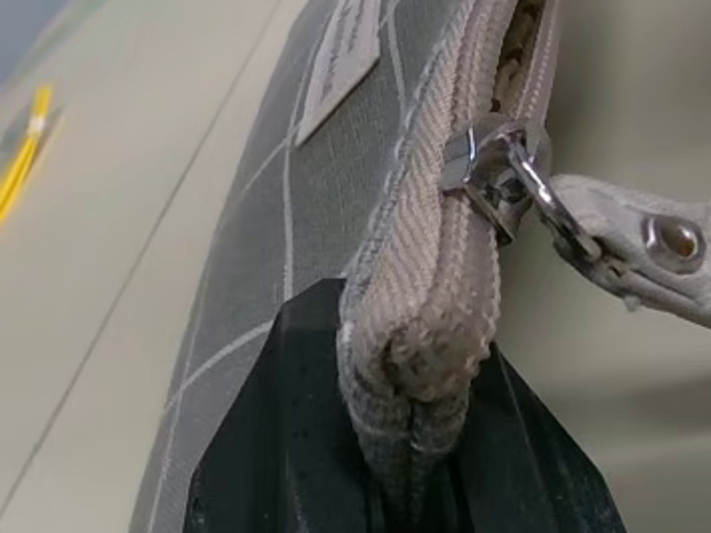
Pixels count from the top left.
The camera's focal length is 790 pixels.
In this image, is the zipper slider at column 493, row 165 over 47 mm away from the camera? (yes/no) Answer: Yes.
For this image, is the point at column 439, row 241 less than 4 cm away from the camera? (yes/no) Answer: No.
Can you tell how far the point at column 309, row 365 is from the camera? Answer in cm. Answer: ~7 cm.
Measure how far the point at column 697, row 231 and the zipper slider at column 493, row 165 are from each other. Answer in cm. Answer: ~4 cm.
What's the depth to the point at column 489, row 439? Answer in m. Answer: ~0.07 m.
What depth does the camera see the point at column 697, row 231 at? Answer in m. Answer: ~0.10 m.
